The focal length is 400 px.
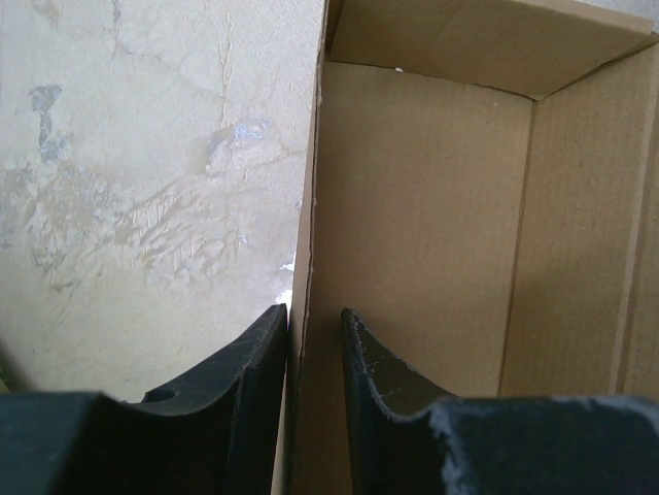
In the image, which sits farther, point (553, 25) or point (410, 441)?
point (553, 25)

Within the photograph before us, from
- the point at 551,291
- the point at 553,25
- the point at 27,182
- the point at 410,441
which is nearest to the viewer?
the point at 410,441

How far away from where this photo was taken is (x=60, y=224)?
0.880ft

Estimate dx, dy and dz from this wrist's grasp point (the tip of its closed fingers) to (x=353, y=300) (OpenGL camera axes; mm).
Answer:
(15, 5, -7)

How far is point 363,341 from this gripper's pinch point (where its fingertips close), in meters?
0.044

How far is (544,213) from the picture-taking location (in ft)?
0.496

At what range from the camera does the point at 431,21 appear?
12.8 centimetres

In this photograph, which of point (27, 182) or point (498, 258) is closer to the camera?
point (498, 258)

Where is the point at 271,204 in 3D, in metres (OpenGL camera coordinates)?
(-0.033, 0.024, -0.208)

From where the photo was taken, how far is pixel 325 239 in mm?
153

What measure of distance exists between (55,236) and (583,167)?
0.307 m

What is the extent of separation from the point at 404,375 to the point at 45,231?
0.946ft

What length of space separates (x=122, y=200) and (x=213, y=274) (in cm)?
8.3

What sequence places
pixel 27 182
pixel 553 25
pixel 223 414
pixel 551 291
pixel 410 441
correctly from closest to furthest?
pixel 410 441 → pixel 223 414 → pixel 553 25 → pixel 551 291 → pixel 27 182

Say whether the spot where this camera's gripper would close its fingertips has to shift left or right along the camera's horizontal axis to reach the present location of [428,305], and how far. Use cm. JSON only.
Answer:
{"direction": "right", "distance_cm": 4.5}

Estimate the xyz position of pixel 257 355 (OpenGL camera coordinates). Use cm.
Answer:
(-1.9, -2.5, -9.8)

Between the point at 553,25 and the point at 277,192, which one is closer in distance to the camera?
the point at 553,25

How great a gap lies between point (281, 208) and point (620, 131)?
5.64 inches

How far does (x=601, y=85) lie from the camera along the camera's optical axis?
0.134 meters

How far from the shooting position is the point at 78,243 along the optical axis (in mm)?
261

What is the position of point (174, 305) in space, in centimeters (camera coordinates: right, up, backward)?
(-9.3, -3.2, -23.0)

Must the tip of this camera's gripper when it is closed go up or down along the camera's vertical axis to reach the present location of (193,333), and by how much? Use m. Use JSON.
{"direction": "down", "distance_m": 0.022}

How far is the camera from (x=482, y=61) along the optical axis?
143mm

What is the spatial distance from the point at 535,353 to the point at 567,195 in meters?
0.058

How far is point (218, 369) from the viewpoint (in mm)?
88

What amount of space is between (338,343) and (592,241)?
95mm

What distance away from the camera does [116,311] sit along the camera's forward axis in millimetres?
248
